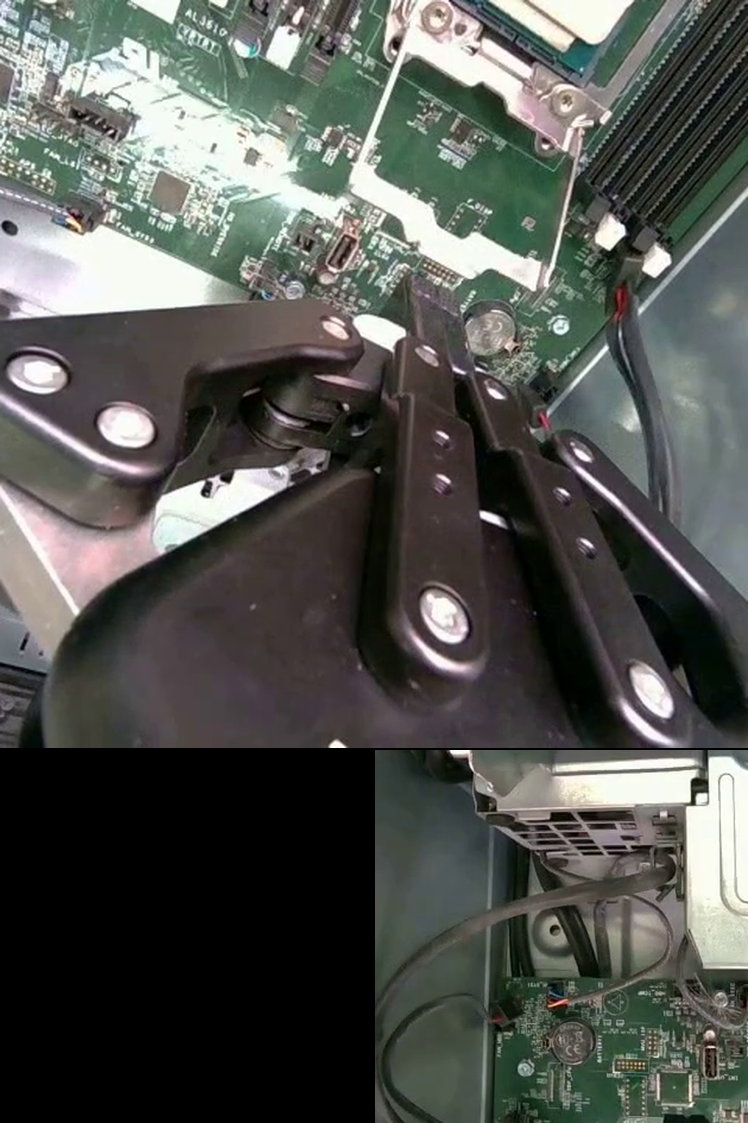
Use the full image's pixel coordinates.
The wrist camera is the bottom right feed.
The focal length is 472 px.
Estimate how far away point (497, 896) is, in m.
0.237
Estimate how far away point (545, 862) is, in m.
0.239
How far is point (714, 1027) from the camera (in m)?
0.217
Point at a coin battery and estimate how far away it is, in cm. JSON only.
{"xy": [569, 1040], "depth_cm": 22.2}
